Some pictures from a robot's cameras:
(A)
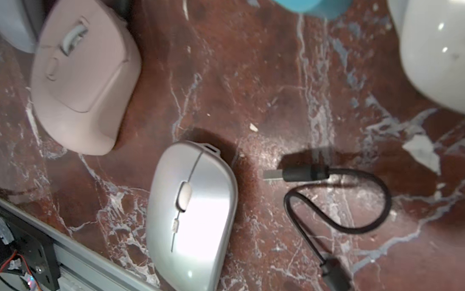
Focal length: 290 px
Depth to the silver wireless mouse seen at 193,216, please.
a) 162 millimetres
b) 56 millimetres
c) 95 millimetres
a
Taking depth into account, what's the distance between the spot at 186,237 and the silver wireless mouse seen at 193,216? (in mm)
14 millimetres
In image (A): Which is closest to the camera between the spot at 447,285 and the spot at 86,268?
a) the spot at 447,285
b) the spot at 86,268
a
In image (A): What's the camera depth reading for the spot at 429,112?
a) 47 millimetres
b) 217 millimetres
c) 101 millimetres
c
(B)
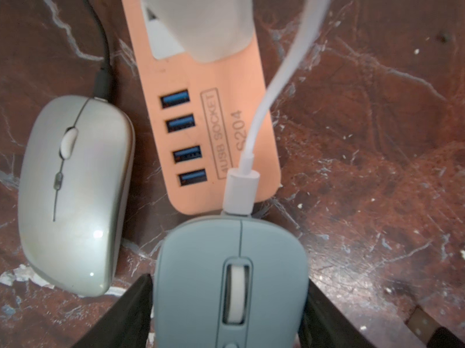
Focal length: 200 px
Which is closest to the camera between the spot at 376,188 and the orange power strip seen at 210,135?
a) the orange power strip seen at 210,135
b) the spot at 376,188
a
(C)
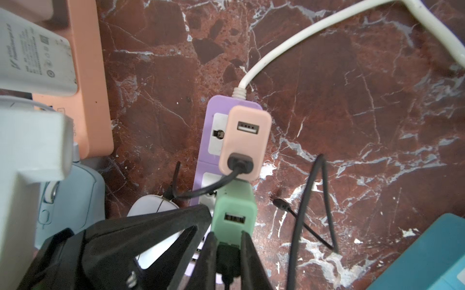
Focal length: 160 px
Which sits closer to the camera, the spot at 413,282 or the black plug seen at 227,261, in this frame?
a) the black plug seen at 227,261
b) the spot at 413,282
a
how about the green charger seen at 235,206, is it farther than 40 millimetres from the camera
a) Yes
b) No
a
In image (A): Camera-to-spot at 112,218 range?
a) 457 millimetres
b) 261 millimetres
b
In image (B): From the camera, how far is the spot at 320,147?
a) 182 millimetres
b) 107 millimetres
b
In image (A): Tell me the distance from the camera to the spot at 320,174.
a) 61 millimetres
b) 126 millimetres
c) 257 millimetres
b
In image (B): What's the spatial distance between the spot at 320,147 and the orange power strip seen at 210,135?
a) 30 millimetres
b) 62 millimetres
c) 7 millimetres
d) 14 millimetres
b
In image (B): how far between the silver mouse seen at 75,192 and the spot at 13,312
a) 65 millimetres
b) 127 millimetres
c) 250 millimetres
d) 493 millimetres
b
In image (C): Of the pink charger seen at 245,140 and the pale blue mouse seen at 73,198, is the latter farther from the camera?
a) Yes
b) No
a
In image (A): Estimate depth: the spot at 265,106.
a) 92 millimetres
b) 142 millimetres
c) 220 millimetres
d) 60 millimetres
b
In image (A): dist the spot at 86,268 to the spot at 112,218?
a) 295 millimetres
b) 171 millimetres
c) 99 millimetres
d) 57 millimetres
c
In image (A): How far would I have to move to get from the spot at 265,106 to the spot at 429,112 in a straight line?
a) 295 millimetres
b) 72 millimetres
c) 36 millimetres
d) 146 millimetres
b
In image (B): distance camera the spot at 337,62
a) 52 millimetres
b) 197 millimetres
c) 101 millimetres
c
